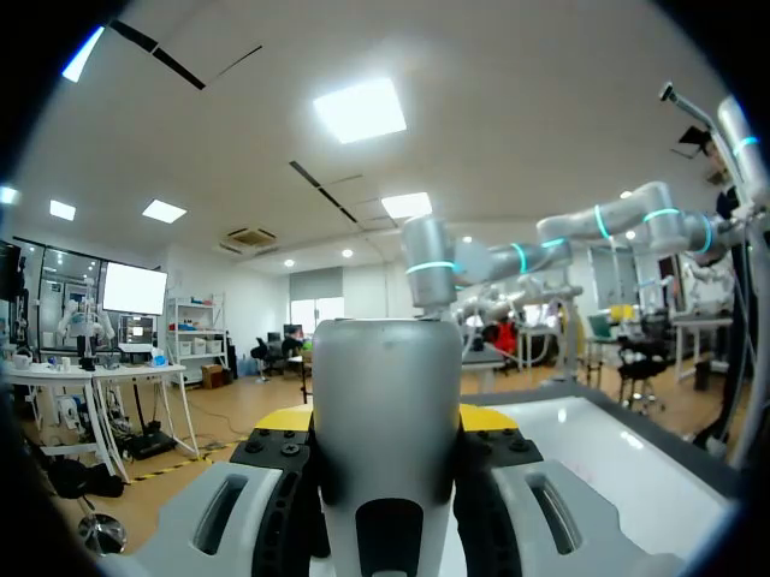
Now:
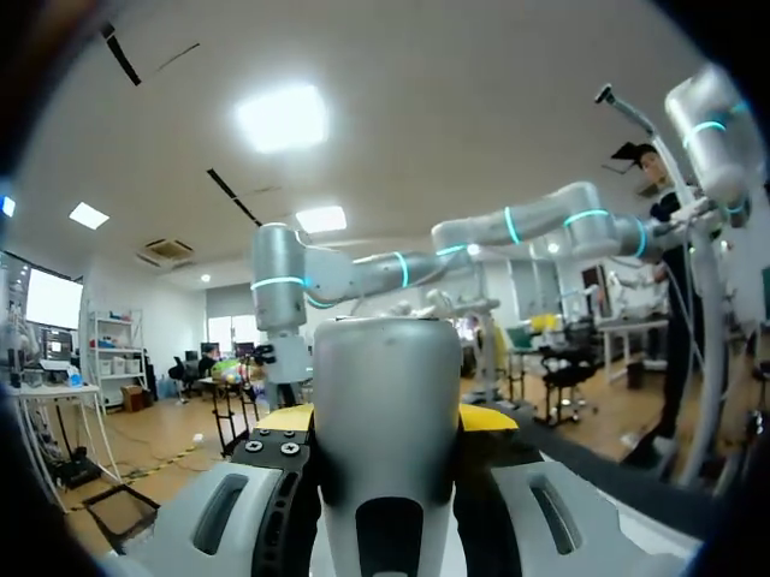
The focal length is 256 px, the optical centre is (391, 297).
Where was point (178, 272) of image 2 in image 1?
[261, 258]
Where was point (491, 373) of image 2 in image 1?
[571, 361]
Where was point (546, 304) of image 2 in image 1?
[624, 294]
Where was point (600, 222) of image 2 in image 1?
[673, 221]
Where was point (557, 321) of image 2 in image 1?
[634, 312]
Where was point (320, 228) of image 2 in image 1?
[406, 214]
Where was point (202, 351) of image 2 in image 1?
[285, 332]
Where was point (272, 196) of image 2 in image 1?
[356, 184]
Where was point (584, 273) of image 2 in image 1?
[660, 263]
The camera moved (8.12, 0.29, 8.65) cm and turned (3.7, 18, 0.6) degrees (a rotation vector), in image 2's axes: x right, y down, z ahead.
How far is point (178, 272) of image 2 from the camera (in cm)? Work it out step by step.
Match in image 1: (261, 258)
Lens distortion: too large to triangulate
Estimated depth ≈ 362.6 cm
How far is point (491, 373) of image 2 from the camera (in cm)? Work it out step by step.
Match in image 1: (571, 361)
Lens distortion: too large to triangulate
Estimated depth ≈ 207.0 cm
